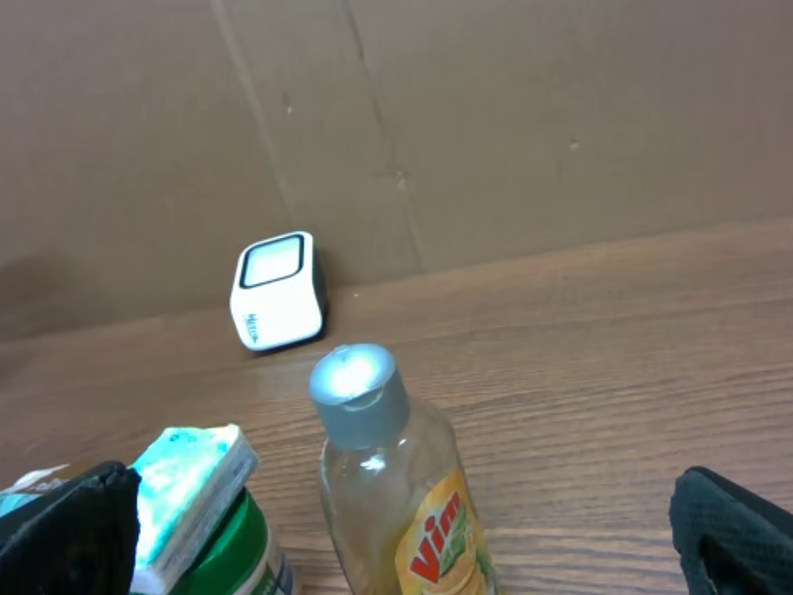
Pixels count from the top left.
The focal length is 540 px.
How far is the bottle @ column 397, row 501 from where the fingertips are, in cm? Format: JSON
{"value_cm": 9.8}
